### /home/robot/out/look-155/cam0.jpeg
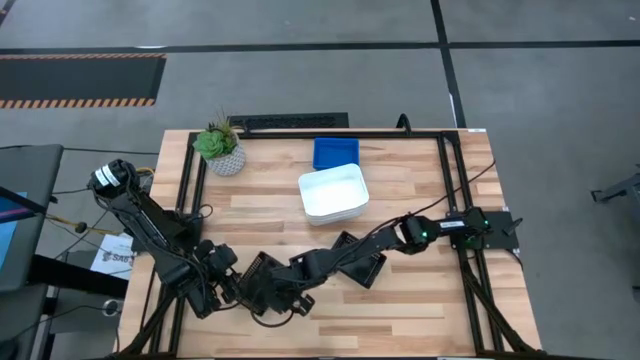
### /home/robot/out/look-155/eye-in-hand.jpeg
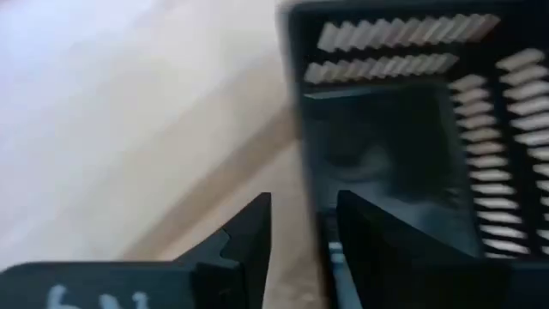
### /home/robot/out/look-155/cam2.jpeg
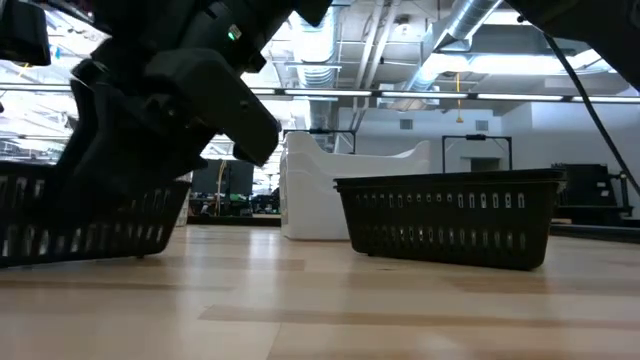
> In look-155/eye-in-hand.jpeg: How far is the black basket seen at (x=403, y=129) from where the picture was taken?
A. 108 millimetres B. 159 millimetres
B. 159 millimetres
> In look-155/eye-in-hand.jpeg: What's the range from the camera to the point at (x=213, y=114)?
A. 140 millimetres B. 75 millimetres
A. 140 millimetres
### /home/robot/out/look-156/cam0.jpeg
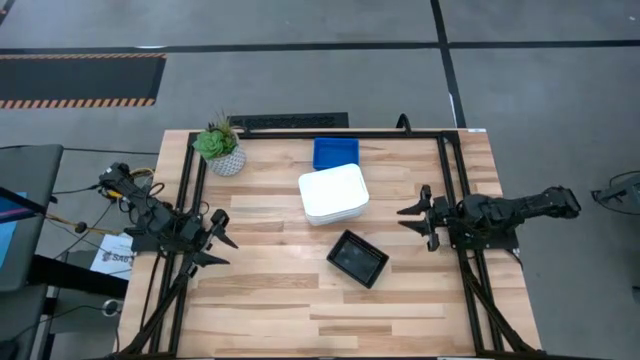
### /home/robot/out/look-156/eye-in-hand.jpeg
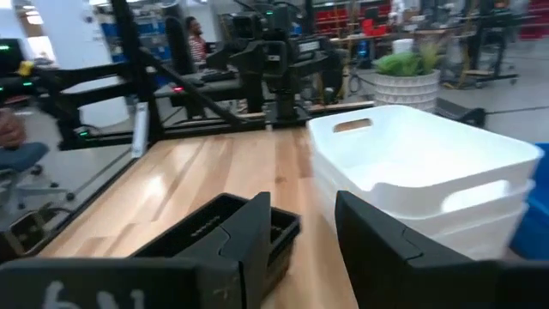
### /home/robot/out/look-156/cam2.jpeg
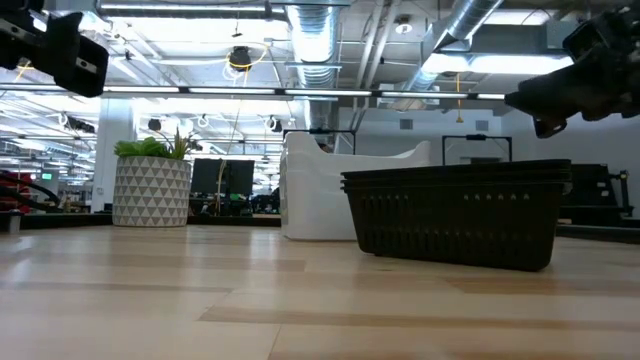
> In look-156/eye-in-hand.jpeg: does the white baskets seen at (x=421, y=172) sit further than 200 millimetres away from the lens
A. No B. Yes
B. Yes
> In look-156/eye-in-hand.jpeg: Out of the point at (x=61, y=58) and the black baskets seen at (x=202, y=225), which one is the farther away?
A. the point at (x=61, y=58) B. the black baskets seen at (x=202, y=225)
A. the point at (x=61, y=58)
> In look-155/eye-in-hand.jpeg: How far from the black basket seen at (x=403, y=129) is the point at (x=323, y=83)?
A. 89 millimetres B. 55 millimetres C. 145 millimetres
B. 55 millimetres
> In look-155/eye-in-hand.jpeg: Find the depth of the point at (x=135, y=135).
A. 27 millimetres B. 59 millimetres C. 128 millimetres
C. 128 millimetres
